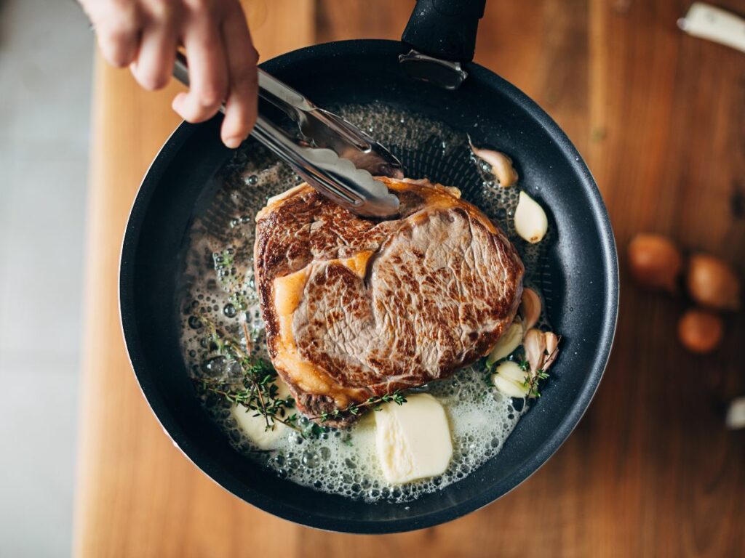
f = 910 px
The real-world width of the brown onion at x=655, y=261 is close to 4.2 cm.
The photo places the garlic clove at x=530, y=219 at a depth of 53.3 cm.
The real width of the seared steak at x=379, y=292 is roughly 14.4 cm.
At its longest, the garlic clove at x=530, y=219 measures roughly 3.0 cm.
A string stretched from the brown onion at x=655, y=261 to the butter pat at x=412, y=439 would measure 19.2 cm.
